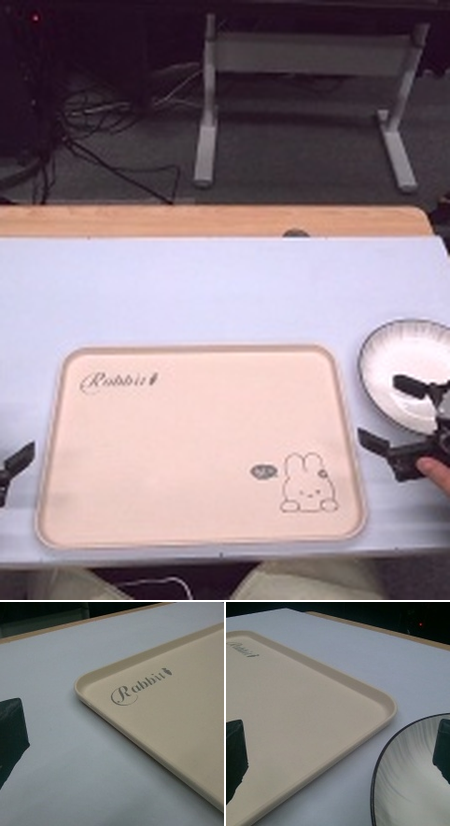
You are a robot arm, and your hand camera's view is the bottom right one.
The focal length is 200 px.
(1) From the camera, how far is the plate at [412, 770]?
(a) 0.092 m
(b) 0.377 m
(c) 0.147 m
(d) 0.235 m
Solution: c
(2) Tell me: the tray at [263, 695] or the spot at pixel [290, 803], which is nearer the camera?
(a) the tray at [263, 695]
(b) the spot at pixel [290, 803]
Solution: b
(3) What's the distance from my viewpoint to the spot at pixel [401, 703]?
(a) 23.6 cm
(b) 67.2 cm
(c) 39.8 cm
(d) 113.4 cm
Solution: a
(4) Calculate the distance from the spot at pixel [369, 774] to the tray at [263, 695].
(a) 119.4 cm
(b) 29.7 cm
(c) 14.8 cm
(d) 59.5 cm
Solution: c
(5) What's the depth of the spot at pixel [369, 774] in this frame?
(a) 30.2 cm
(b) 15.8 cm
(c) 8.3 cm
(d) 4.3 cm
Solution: b
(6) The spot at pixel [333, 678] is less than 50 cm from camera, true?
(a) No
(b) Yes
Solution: b
